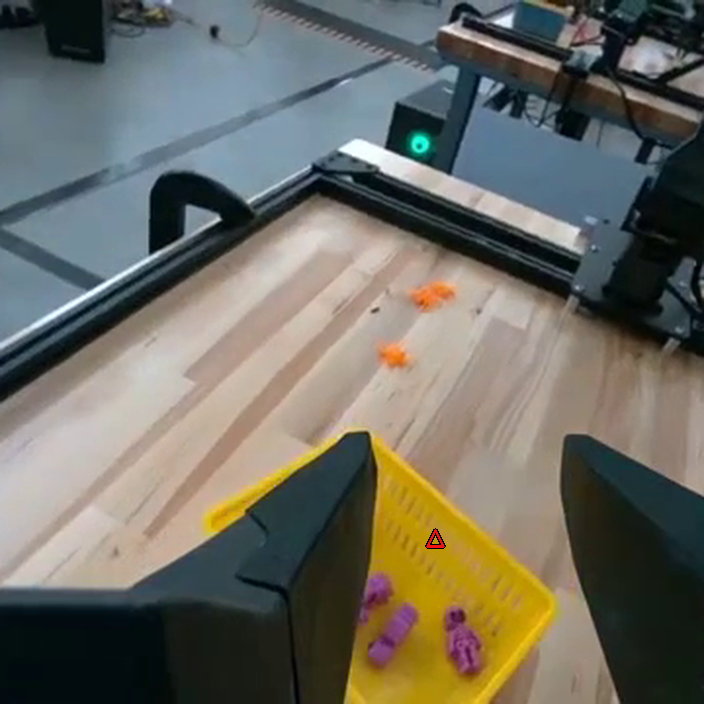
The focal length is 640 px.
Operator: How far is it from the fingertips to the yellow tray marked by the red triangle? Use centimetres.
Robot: 26.3 cm
